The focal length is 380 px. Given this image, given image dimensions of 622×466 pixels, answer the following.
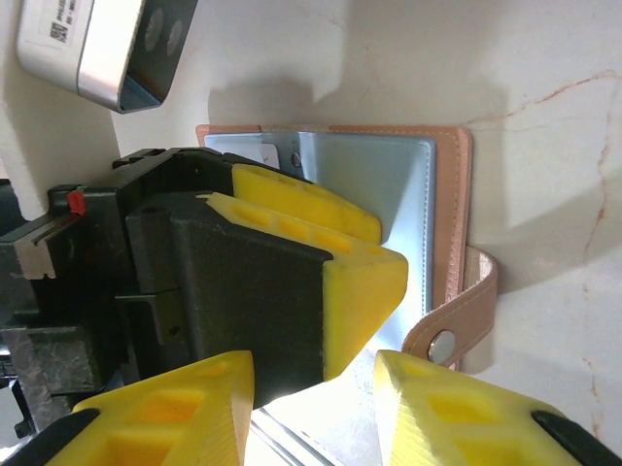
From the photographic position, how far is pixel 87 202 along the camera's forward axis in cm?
9.2

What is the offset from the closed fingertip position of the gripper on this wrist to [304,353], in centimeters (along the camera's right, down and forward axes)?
(-0.2, -0.3, 0.2)

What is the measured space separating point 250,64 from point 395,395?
0.519 ft

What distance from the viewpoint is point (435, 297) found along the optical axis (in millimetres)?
143

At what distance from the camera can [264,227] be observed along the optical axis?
0.095 meters

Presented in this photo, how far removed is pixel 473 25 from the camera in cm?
10.6

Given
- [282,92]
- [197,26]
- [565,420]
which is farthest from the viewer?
[197,26]

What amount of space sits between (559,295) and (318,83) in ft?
0.373

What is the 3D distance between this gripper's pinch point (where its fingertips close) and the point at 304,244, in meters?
0.031

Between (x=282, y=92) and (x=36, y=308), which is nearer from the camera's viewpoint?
(x=36, y=308)

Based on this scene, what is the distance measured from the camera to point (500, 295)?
12.8 cm

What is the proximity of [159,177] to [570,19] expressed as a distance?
0.119m

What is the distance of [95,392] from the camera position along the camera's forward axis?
89 mm

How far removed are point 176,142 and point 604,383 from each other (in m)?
0.252

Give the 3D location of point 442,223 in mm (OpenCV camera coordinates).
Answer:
(45, -3, 130)

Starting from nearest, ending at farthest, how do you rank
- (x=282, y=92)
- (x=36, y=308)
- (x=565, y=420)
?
(x=565, y=420)
(x=36, y=308)
(x=282, y=92)

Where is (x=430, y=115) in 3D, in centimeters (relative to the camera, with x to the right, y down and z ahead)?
(4.0, -3.9, 12.4)

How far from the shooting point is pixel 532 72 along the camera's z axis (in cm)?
10.0

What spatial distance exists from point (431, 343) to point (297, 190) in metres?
0.074

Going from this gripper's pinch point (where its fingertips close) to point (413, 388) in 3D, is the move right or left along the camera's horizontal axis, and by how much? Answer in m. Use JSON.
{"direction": "right", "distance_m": 0.018}

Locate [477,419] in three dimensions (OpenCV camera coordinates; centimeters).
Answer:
(3.1, 3.4, 6.9)

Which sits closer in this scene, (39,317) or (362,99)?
(39,317)

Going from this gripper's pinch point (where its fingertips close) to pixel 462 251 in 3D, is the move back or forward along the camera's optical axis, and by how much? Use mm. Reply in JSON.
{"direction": "forward", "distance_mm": 35}

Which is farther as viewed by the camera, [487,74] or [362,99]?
[362,99]

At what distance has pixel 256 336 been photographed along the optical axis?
94 millimetres

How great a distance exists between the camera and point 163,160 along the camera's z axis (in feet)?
0.415
